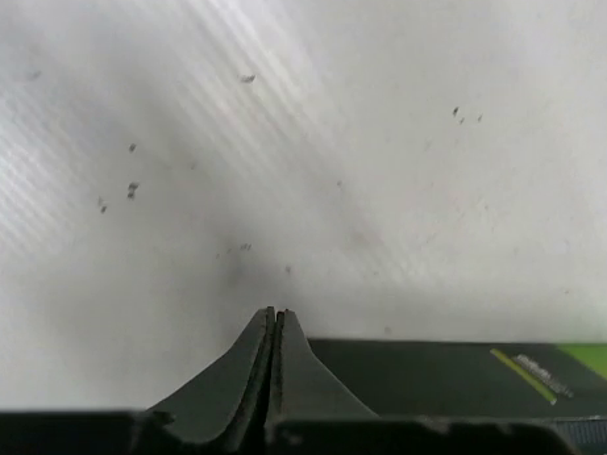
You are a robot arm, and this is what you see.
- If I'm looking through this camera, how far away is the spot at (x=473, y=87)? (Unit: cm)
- Roughly 18.7 centimetres from the viewpoint.
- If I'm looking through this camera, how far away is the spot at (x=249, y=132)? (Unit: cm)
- Roughly 17.1 centimetres from the viewpoint.
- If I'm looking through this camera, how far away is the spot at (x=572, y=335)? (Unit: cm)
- Roughly 24.1 centimetres from the viewpoint.
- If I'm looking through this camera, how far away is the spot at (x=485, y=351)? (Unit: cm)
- Roughly 21.8 centimetres from the viewpoint.
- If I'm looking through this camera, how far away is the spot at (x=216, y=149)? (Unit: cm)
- Roughly 17.0 centimetres from the viewpoint.
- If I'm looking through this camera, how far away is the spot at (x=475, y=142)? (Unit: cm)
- Roughly 19.5 centimetres from the viewpoint.
